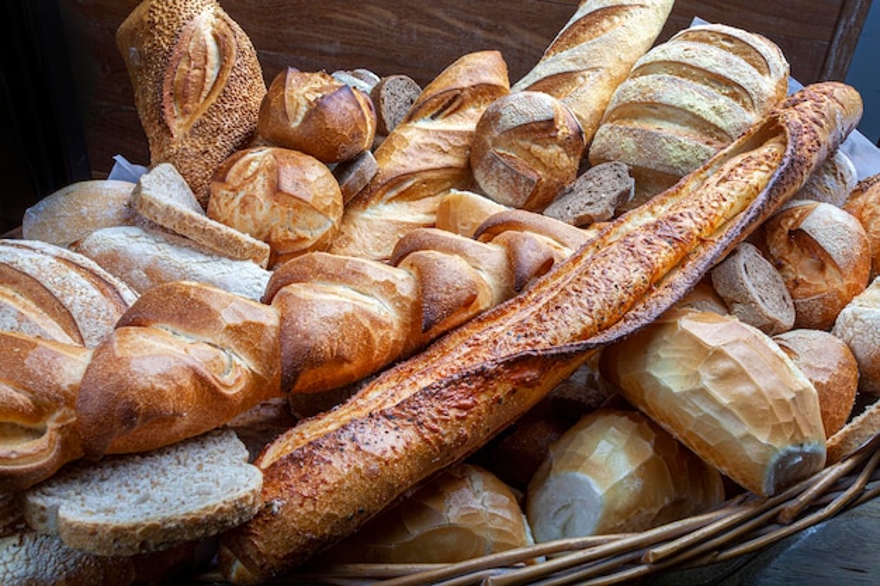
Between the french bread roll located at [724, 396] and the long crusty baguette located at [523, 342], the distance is 114 millimeters.
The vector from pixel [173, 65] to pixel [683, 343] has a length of 434 millimeters.
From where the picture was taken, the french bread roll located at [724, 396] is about 591 millimeters away.
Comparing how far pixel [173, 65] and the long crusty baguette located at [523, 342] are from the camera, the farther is pixel [173, 65].
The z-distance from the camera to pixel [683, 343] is 615 millimeters.
